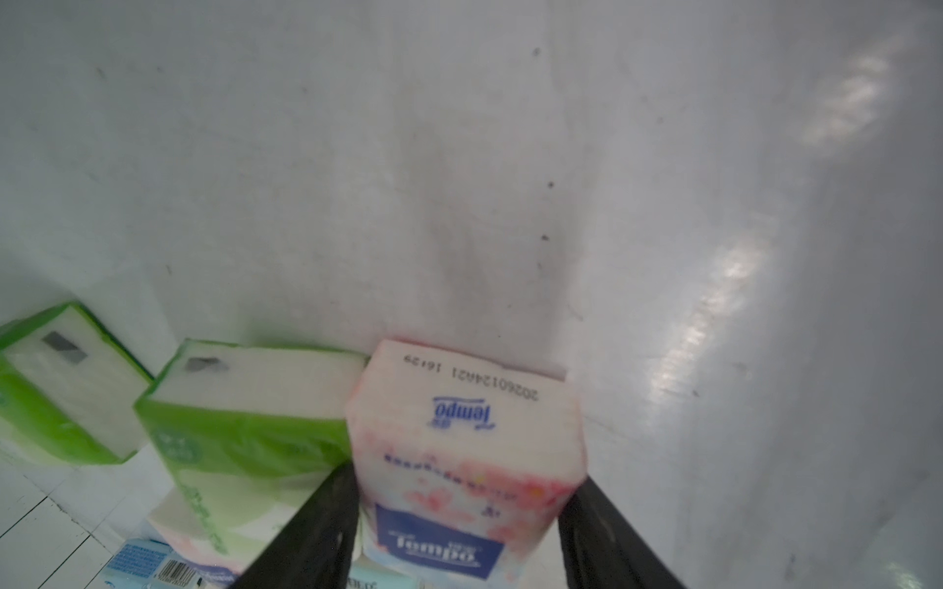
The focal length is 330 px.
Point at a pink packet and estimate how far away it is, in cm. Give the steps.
Position in the image: (458, 424)
Endpoints: (351, 445), (568, 500)
Apparent size = sqrt((568 - 351)^2 + (500 - 445)^2) = 224 px
True size ≈ 5.1 cm
Distance = focal length * true size / apparent size = 330 * 5.1 / 224 = 7.5 cm
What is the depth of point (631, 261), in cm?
6.8
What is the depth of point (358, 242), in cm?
7.9
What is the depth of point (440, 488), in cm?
7.9
